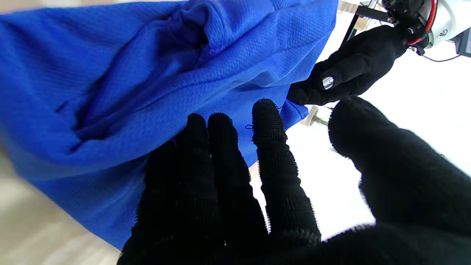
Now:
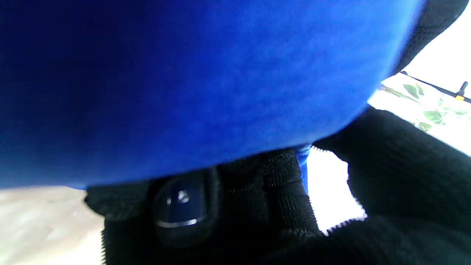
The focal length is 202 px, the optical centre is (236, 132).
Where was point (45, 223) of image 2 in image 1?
[100, 253]
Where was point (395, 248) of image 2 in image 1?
on the gripper
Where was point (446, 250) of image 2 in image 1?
on the gripper
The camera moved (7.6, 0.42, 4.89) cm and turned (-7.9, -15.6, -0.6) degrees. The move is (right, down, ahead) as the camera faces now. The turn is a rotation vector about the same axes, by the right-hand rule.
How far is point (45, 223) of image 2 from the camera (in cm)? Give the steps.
Match in image 1: (100, 253)
Lens distortion: small
Corrected for the turn = (100, 253) rotated by (7.9, 15.6, 0.6) degrees = (174, 205)
Disparity in x = 174 - 45 = 129 px
Pixels from centre = 174 - 236 = -62 px
Depth = (focal length * move right - pixels from centre * move ahead) / disparity = (202 * 7.6 - (-62) * 4.89) / 129 = (1535.2 - (-303.18)) / 129 = 1838.38 / 129 = 14.3 cm
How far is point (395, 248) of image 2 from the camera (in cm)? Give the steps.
Match in image 1: it moves with the camera, so can't triangulate
Depth by eye ≈ 4.2 cm
